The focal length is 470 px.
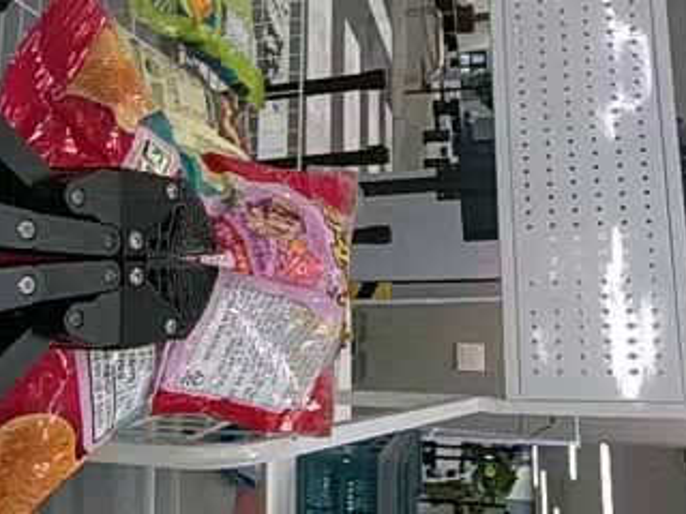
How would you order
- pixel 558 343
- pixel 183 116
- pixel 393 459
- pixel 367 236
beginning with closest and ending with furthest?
pixel 183 116 < pixel 558 343 < pixel 393 459 < pixel 367 236

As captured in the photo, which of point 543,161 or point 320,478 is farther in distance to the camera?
point 320,478

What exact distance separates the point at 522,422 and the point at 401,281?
0.797m

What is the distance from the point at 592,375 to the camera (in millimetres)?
485

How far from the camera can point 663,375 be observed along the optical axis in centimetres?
46.4

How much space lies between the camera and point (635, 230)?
0.488 metres

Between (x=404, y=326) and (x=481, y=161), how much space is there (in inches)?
37.59

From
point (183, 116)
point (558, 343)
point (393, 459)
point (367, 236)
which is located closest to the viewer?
point (183, 116)

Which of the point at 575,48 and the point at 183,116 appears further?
the point at 575,48

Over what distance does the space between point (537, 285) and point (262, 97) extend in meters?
0.415

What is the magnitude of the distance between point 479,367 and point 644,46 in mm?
1697

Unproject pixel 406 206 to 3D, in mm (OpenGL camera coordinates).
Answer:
(304, 240, -2202)

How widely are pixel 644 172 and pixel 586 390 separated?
25.0 centimetres

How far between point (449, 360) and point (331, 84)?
1281 mm

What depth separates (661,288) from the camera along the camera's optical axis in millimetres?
474

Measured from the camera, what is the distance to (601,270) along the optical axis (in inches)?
19.45

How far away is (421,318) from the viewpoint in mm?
2122

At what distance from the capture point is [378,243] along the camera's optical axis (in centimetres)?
177.9

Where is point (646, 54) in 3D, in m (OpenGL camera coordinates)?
(0.343, 0.229, -0.499)

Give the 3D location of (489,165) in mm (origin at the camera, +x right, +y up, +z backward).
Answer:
(454, 281, -1406)

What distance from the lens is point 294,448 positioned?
1.135ft

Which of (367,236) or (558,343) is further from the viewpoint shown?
(367,236)

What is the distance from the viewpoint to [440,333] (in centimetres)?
208.7
